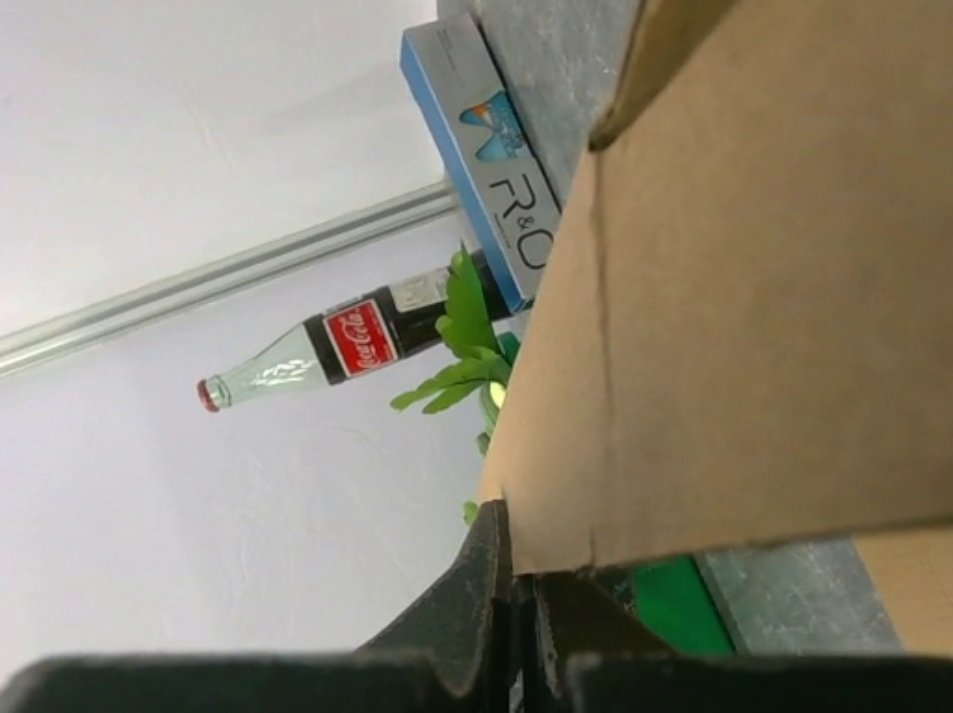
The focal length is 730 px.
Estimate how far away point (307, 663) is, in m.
0.034
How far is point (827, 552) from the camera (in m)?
0.317
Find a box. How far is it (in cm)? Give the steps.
Position in the image: (448, 67)
Endpoints: (449, 176), (527, 141)
Apparent size = sqrt((527 - 449)**2 + (176 - 141)**2) = 85 px
Physical size ~ 5.5 cm
Depth = focal length * physical size / apparent size = 730 * 5.5 / 85 = 47.2 cm
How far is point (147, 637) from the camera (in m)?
0.729
